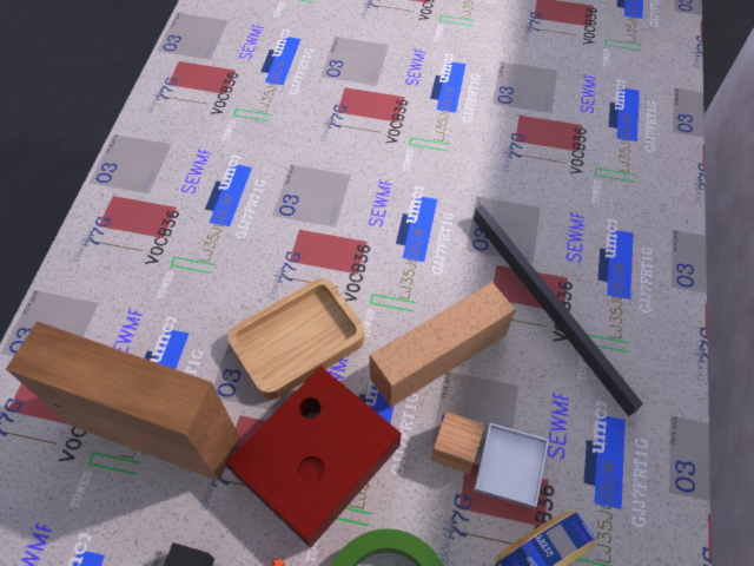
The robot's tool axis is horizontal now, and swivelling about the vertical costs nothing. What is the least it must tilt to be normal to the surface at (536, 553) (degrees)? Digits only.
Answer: 67
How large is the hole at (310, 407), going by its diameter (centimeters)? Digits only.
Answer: 2.1
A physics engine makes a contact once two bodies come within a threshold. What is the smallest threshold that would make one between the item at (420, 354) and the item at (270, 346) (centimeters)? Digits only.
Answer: 3.4
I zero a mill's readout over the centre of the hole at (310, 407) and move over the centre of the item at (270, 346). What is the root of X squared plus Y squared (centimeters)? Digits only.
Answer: 9.1
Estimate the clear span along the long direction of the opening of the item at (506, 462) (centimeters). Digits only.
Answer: 6.3
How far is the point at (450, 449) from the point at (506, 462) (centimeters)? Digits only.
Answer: 6.8
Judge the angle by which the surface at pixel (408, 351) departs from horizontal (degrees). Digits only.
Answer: 0
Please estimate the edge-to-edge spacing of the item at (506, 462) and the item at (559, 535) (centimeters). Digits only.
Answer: 2.1
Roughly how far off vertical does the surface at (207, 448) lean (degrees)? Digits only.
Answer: 0
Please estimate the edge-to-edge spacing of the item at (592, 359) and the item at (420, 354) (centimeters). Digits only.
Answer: 5.4
